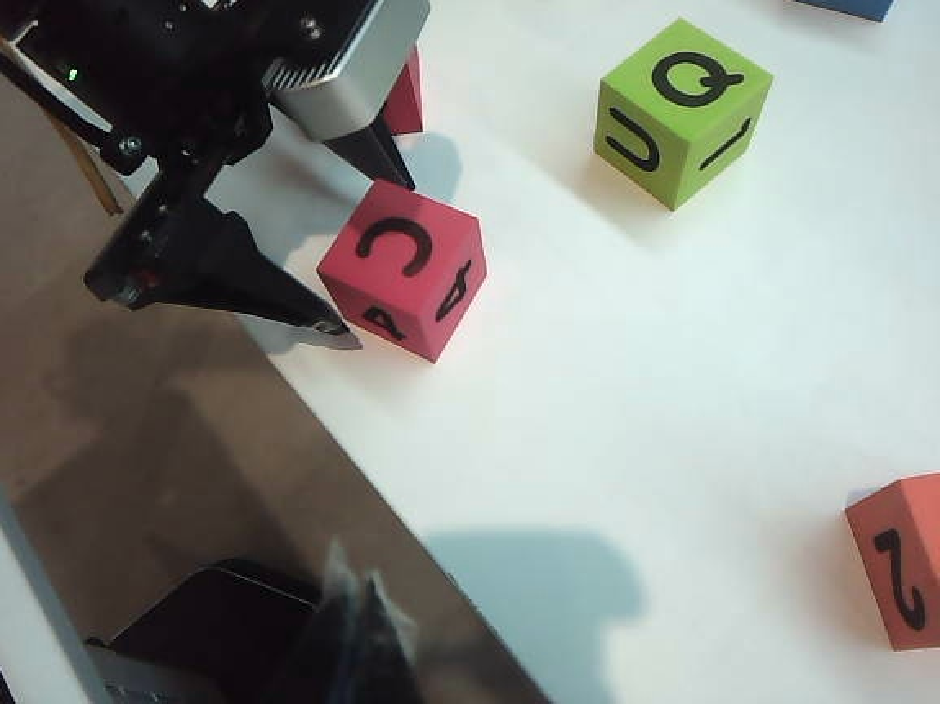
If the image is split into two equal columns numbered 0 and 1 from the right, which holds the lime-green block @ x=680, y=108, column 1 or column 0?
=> column 0
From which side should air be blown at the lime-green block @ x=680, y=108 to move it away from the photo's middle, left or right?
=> left
